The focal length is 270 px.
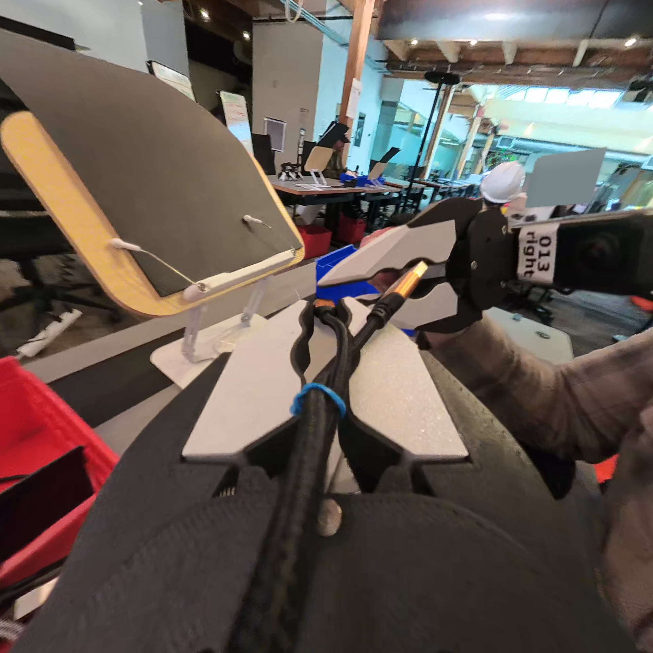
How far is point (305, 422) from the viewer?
66mm

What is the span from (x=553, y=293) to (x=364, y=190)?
2544 millimetres

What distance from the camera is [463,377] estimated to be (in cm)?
33.6

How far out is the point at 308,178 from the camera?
3141 mm

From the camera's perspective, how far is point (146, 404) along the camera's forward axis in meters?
0.384

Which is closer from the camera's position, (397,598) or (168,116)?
(397,598)

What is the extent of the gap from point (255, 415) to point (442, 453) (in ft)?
0.152

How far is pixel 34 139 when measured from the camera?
265 millimetres

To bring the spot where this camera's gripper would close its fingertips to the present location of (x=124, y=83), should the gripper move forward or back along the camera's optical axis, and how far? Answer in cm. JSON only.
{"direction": "forward", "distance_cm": 26.8}

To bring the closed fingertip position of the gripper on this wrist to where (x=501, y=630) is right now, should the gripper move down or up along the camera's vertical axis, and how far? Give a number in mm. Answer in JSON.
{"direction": "down", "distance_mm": 53}

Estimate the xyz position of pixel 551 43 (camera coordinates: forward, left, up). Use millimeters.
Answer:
(4738, -3891, 4890)

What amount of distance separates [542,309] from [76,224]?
10.847ft

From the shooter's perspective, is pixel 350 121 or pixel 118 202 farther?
pixel 350 121

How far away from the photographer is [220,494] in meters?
0.057

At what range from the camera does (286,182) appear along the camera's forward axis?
2644 millimetres

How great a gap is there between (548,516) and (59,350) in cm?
194.7

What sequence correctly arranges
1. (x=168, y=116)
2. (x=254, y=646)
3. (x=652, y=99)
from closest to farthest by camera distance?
1. (x=254, y=646)
2. (x=168, y=116)
3. (x=652, y=99)

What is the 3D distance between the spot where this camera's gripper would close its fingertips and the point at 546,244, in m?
0.159

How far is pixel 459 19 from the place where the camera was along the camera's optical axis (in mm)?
3250

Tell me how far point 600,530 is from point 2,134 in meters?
0.719

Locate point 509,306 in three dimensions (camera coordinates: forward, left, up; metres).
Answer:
(2.647, -1.772, 0.189)

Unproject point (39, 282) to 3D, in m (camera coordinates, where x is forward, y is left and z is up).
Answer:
(1.408, 1.474, 0.226)

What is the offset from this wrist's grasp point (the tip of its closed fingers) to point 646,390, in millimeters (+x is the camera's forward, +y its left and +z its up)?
(148, -339, -79)

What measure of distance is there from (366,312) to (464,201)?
0.418 ft

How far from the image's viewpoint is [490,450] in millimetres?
64

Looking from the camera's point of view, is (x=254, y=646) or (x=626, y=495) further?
(x=626, y=495)

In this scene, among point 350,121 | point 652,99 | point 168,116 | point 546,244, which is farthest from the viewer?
point 652,99
